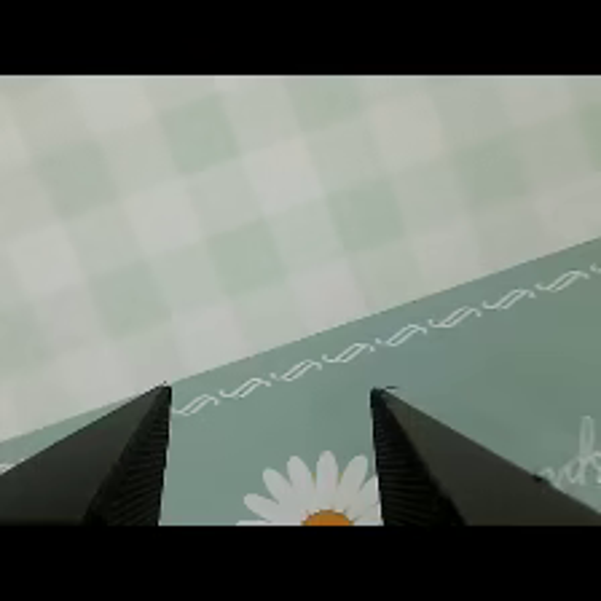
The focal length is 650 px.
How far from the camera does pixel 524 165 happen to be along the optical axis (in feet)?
1.28

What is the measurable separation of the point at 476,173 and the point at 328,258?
103mm

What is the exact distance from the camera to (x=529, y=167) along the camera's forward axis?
39.1 centimetres

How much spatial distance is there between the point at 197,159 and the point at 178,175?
0.049 ft

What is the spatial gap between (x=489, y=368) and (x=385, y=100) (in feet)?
0.59

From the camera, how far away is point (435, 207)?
0.40m

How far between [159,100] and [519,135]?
21.6 cm

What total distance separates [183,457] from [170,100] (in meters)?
0.22

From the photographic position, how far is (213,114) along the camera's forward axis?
1.261 ft

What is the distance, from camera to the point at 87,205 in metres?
0.39

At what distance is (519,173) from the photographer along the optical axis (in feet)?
1.28

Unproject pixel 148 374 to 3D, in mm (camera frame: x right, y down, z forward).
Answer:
(-84, 41, 412)

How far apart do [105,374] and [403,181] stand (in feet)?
0.73

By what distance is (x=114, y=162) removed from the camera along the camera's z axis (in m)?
0.39

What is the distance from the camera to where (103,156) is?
15.28 inches

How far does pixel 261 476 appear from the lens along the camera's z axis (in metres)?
0.42

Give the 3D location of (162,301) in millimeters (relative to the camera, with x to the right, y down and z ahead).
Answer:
(-74, -6, 404)

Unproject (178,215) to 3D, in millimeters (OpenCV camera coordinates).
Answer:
(-62, -58, 395)
